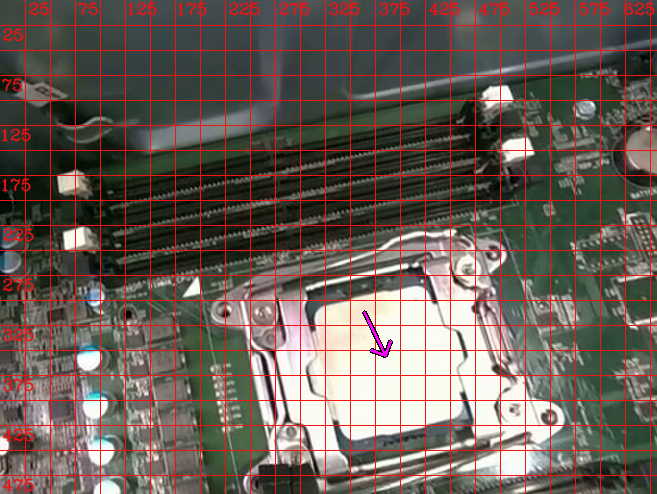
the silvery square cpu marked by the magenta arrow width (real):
1.9 in
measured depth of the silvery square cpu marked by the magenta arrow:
6.7 in
